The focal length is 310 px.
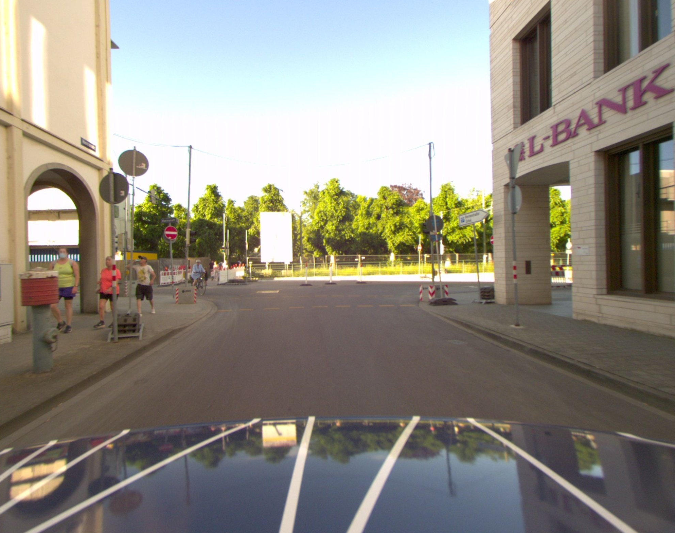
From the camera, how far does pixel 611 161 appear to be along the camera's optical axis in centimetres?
679

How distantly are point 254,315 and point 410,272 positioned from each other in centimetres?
2290

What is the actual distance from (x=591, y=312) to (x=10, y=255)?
468 inches

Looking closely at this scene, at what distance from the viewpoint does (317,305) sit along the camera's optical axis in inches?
443

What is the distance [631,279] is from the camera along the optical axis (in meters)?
6.86

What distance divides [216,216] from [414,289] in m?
23.6

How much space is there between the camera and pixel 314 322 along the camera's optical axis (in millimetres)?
8278

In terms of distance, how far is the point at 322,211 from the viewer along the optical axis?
3441 centimetres

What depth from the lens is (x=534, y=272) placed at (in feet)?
32.3

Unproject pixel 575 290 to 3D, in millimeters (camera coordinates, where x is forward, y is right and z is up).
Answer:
(7433, 5293, -534)

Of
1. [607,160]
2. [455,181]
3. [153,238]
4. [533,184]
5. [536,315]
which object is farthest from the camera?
[455,181]

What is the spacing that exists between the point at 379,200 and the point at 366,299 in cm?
2522

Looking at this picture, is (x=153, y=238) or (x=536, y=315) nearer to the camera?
(x=536, y=315)

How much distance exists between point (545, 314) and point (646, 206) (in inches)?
166

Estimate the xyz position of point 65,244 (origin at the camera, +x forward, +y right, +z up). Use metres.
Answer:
(22.44, -21.37, 1.73)

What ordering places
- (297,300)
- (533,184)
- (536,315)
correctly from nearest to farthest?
(536,315)
(533,184)
(297,300)

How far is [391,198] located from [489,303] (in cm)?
2608

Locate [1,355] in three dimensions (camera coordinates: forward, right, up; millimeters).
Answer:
(4753, -5663, -1505)

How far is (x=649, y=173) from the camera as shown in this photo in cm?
616

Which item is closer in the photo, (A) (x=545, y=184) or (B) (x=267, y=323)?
(B) (x=267, y=323)

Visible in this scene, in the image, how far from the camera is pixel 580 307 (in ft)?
24.0

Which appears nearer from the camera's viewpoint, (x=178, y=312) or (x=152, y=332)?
(x=152, y=332)

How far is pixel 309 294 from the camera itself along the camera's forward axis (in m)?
15.0
